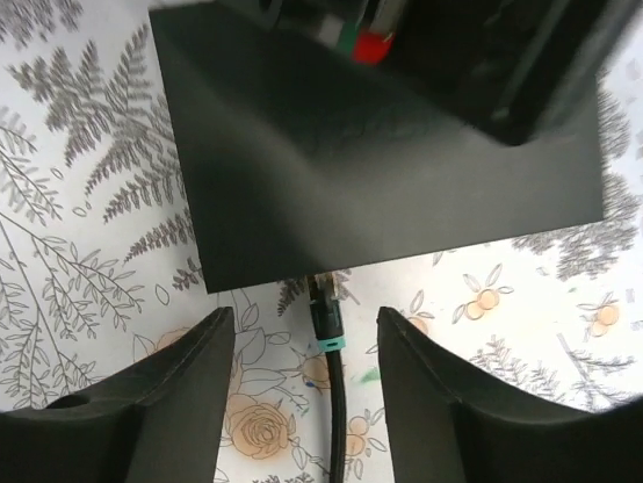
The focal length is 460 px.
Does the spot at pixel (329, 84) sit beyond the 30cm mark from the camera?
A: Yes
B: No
B
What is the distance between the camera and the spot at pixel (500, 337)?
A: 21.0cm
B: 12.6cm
A
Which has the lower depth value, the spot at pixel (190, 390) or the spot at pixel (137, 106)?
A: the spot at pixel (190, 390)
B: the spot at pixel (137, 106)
A
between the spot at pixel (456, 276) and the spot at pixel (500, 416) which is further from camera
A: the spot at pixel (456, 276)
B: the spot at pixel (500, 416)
A
